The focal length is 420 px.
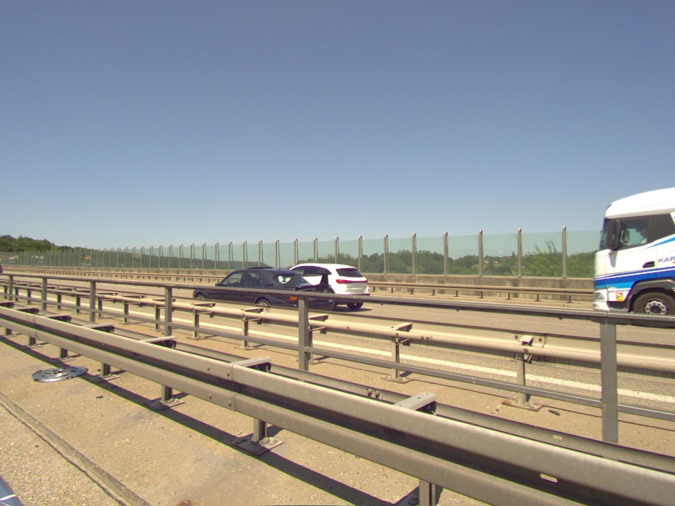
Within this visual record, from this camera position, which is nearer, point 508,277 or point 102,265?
point 508,277

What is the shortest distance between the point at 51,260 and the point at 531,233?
70380mm

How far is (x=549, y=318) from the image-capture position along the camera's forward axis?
43.3 feet

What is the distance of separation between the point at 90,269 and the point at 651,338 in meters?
60.9

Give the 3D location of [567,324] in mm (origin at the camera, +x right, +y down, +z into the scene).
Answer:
(5962, 1825, 11440)

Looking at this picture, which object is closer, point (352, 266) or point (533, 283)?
point (352, 266)

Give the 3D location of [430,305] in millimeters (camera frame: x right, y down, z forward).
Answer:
(1646, 924, 7679)

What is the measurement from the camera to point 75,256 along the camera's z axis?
58.7 metres

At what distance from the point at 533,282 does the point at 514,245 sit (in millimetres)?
2060

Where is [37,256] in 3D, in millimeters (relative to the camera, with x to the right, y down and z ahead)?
(-51179, 499, 68340)

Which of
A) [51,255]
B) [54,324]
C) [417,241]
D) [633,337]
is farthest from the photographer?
[51,255]

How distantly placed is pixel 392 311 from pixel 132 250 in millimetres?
46869

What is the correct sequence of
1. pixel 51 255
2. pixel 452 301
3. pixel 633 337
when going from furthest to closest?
pixel 51 255 > pixel 633 337 > pixel 452 301

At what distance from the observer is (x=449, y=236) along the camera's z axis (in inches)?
983

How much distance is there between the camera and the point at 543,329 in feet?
34.3

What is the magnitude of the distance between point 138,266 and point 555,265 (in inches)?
1634

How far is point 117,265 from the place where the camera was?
50209 millimetres

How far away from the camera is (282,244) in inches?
1299

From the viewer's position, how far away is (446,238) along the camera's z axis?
81.8 feet

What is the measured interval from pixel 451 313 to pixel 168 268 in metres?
40.4

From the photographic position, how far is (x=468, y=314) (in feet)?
24.0

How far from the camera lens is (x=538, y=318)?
1329 centimetres

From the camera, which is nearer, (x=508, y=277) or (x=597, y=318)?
(x=597, y=318)
